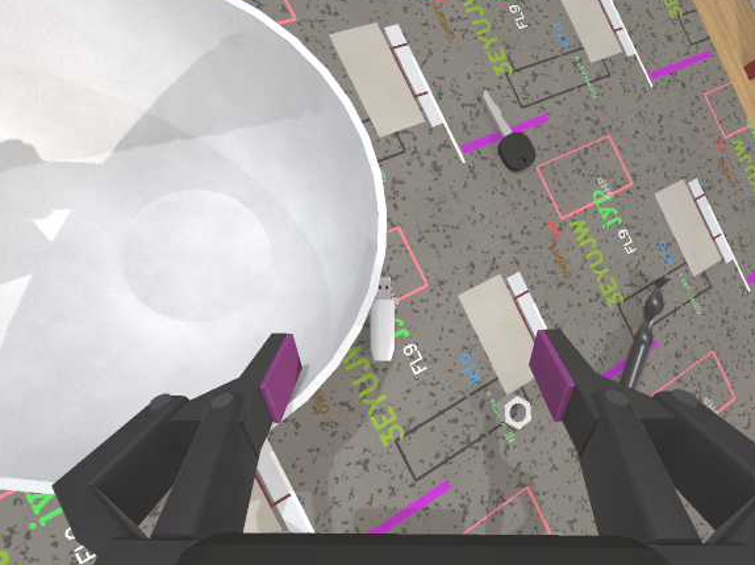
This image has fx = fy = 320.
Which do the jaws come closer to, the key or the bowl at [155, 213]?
The bowl.
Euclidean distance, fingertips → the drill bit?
181 mm.
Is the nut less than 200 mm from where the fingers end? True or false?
True.
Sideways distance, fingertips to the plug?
Left by 14 mm.
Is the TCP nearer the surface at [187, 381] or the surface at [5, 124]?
The surface at [187, 381].
